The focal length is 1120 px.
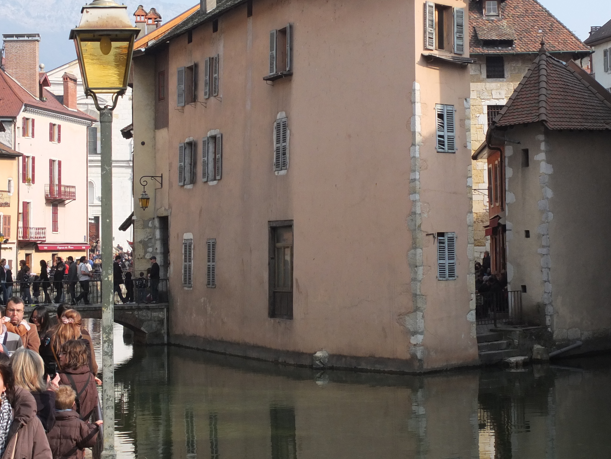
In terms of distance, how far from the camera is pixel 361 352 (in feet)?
86.4

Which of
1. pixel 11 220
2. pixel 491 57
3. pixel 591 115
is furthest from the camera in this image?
pixel 11 220

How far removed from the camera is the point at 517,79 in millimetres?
42289

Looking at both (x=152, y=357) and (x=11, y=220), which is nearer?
(x=152, y=357)

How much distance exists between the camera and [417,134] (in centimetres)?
2513

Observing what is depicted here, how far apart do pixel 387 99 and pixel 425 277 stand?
4.20m

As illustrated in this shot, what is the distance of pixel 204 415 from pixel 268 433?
2.52 meters

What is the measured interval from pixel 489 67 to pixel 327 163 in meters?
17.2

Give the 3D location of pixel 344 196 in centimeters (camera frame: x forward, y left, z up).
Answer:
(2686, -95, 80)

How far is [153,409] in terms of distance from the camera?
21.3 meters

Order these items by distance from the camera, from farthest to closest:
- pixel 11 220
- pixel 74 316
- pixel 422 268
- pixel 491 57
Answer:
pixel 11 220, pixel 491 57, pixel 422 268, pixel 74 316

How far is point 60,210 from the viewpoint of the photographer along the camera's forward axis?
2714 inches

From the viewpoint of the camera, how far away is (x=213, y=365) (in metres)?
29.1

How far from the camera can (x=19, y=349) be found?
708 cm

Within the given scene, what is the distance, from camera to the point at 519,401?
21.2 m

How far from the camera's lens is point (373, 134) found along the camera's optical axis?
26.1 meters

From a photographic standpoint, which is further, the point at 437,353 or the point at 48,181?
the point at 48,181

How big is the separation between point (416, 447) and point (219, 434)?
11.4ft

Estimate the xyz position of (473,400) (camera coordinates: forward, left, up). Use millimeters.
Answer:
(21364, -3209, -3250)

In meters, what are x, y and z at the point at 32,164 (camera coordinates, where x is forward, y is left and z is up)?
(64.93, 15.69, 3.73)

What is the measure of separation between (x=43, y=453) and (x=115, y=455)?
7895 millimetres

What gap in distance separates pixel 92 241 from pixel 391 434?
59.1 metres

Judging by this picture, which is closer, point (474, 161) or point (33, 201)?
point (474, 161)
